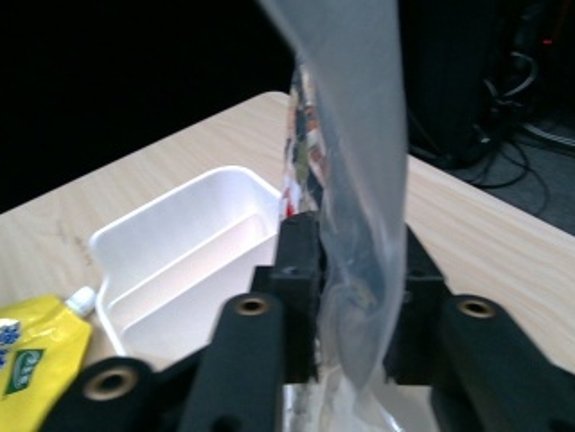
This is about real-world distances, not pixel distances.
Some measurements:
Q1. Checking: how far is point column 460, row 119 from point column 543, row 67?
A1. About 0.45 m

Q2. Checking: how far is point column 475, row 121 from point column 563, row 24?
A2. About 0.52 m

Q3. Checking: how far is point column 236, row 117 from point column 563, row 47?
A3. About 1.43 m

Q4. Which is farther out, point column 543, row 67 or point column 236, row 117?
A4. Point column 543, row 67

